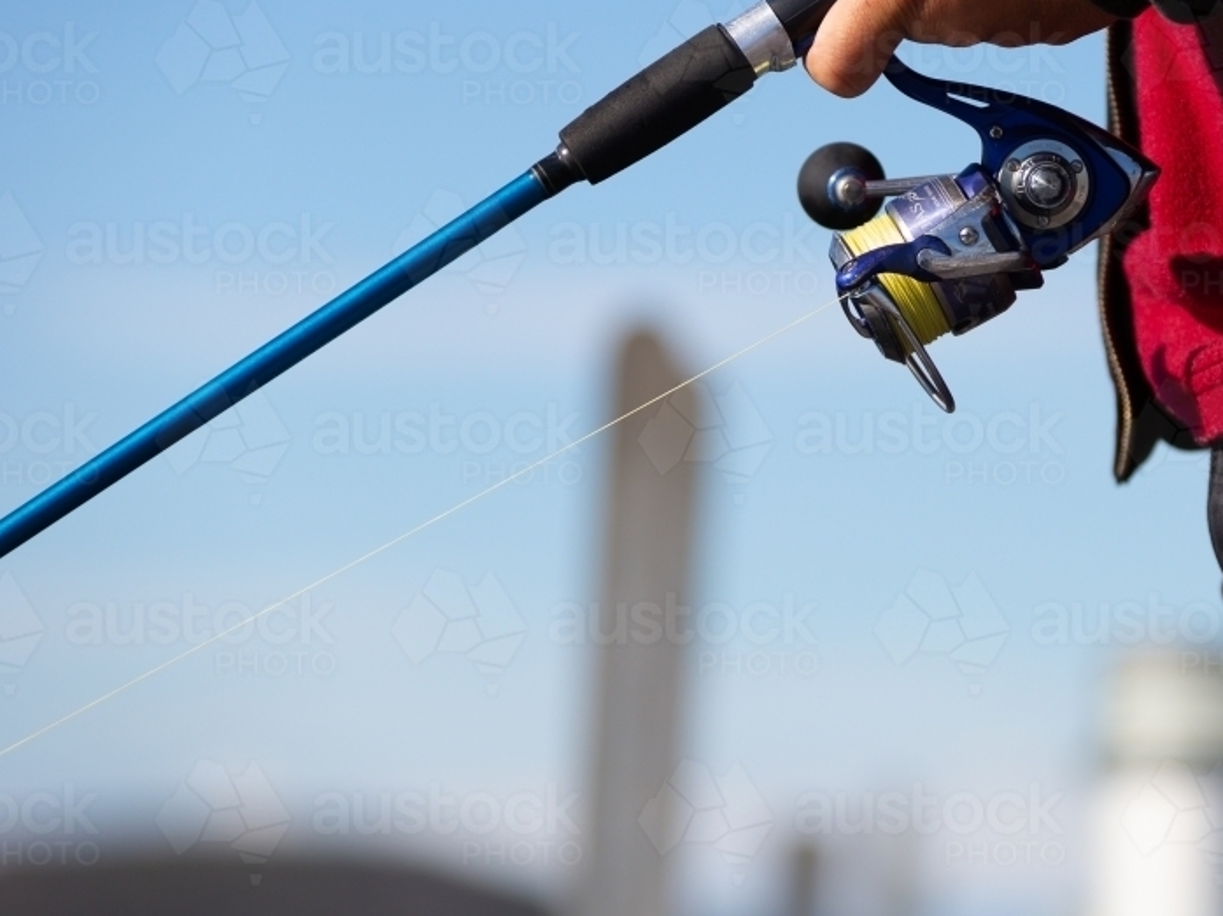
To fit around the black rod grip near (659, 104), the fingers should spread twenty-eight millimetres.
